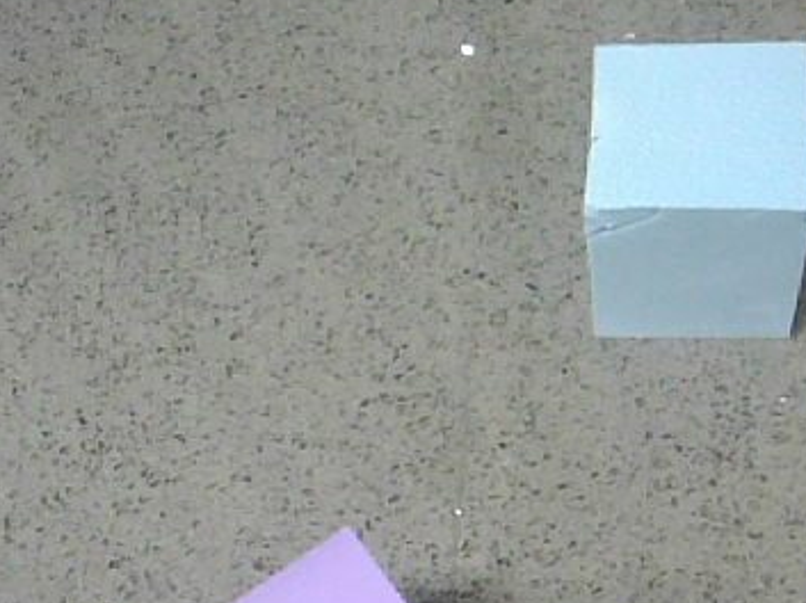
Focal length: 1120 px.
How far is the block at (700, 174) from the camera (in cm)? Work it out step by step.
True size ≈ 8.3 cm
Endpoints: (700, 44), (700, 336)
Size in the image = 336 - 44 = 292 px
Distance = focal length * true size / size in the image = 1120 * 8.3 / 292 = 31.8 cm
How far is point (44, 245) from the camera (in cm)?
38.0
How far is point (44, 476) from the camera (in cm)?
33.9
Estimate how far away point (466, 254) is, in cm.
36.6
